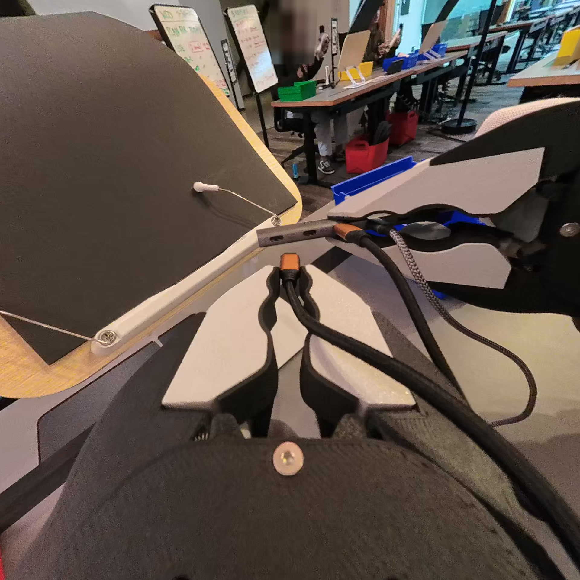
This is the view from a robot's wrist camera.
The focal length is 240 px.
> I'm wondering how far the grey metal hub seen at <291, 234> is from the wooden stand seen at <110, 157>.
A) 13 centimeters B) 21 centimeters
B
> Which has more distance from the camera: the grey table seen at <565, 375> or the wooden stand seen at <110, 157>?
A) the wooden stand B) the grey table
B
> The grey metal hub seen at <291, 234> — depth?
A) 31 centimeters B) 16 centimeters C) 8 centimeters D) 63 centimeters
B
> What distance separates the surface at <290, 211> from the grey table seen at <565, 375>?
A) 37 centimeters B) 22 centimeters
A
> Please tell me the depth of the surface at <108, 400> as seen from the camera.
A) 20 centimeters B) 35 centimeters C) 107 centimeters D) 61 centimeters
B
